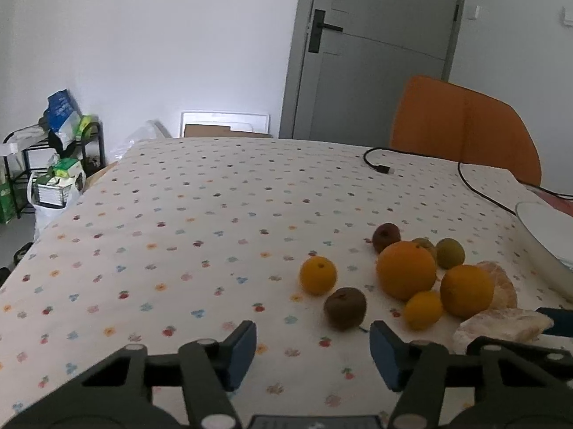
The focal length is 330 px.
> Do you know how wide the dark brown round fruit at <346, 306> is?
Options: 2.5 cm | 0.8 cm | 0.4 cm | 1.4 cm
2.5 cm
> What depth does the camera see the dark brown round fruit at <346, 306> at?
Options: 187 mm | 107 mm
187 mm
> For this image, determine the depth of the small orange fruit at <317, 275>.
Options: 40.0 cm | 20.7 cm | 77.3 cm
20.7 cm
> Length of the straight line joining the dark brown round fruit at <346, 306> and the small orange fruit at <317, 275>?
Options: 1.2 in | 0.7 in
1.2 in
